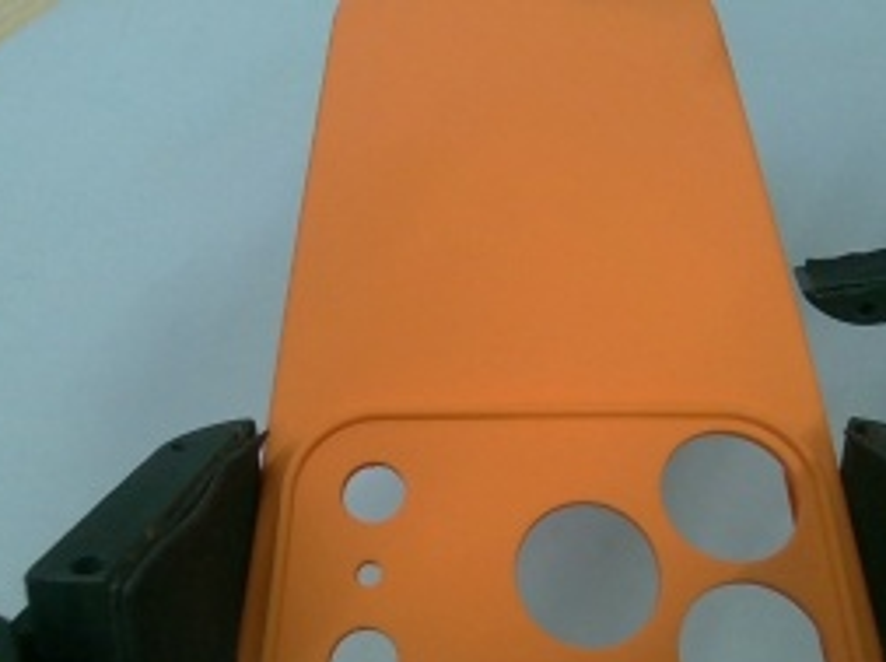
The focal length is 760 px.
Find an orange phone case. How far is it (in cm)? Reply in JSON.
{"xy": [544, 320], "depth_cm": 9.7}
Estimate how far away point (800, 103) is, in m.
0.31
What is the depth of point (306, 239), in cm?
10.4
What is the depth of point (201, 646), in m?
0.07
